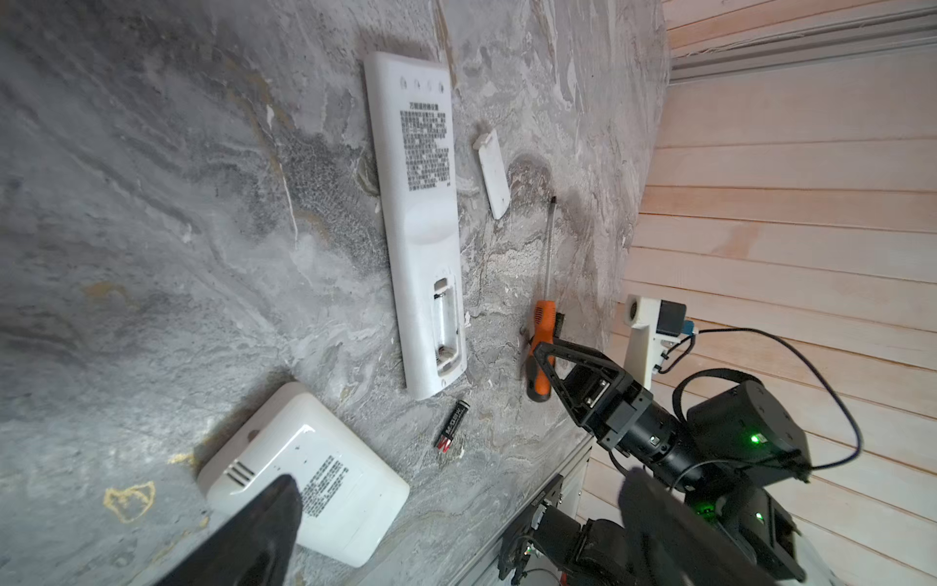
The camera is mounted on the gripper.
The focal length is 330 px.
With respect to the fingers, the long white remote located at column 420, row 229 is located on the left.
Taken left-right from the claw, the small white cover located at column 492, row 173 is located 27mm right.
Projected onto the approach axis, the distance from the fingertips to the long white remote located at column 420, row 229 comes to 117mm.
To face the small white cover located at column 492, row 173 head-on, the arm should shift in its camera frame up.
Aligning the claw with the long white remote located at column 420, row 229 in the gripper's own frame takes 18mm left and 40mm up.
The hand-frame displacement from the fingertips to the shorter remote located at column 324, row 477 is 67mm left, 62mm down and 52mm forward.
